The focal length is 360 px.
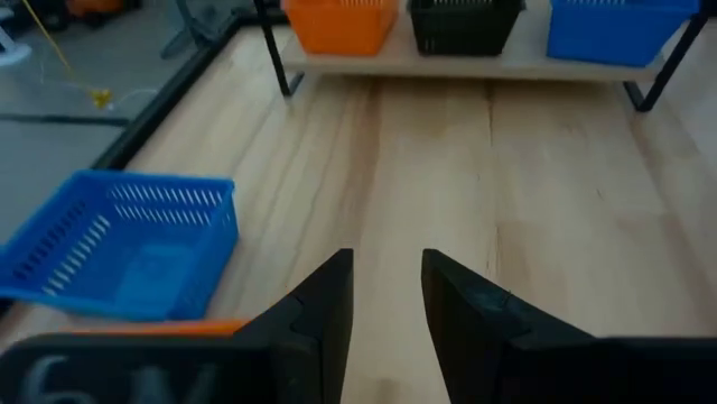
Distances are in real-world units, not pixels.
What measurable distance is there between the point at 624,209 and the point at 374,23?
292 mm

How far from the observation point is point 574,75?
0.363 m

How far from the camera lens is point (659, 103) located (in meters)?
0.383

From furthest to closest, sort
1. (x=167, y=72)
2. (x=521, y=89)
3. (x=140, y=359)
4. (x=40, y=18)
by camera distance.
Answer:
(x=40, y=18) → (x=167, y=72) → (x=521, y=89) → (x=140, y=359)

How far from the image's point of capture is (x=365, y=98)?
0.439 m

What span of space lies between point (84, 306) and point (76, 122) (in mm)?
2383

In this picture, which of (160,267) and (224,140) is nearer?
(160,267)

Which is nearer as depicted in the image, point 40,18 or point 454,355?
point 454,355

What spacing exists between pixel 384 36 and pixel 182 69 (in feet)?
0.952

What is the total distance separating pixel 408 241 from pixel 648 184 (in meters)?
0.219

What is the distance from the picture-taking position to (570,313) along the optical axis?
9.83 inches

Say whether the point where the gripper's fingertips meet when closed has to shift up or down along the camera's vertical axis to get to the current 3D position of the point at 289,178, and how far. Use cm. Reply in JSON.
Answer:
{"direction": "up", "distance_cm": 4.5}

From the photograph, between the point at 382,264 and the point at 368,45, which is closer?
the point at 382,264

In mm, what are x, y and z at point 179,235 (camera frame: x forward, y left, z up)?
(323, 162, -27)

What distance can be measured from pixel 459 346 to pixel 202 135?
0.418 metres

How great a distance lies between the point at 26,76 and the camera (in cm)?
247.6

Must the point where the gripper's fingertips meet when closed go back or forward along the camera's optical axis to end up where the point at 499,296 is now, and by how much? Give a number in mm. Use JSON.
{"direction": "back", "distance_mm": 35}

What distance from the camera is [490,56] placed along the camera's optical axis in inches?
15.24

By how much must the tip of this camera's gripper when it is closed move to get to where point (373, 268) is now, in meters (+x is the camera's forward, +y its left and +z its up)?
(0.178, 0.000, -0.031)

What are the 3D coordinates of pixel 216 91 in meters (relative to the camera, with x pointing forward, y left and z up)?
(0.483, 0.193, 0.152)

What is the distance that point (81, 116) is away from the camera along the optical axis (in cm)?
209.0

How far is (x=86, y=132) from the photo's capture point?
196.6cm

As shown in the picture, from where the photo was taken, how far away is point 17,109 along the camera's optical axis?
2204mm

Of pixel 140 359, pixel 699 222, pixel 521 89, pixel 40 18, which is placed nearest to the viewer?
pixel 140 359

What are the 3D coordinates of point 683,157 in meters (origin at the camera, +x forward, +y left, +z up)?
(0.331, -0.298, 0.044)

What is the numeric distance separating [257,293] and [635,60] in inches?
15.98

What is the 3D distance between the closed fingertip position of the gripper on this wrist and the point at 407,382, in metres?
0.155
